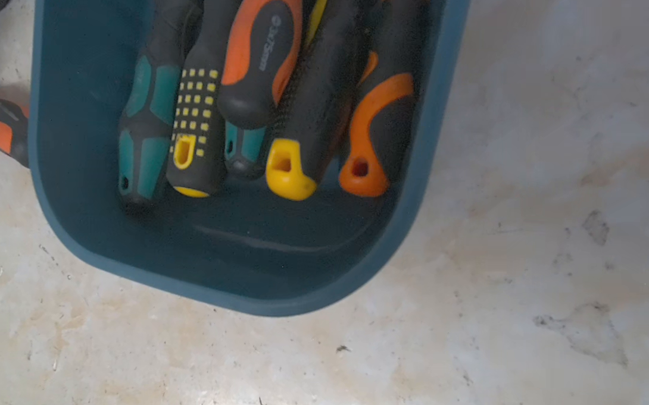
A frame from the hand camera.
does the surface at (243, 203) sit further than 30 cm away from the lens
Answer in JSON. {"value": false}
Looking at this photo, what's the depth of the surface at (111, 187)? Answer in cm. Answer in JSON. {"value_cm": 19.1}
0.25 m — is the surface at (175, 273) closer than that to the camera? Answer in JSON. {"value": true}
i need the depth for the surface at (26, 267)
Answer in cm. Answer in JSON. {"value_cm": 23.9}
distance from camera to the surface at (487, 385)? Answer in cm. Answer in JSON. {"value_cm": 17.9}
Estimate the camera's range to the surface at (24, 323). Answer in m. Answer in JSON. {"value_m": 0.239}
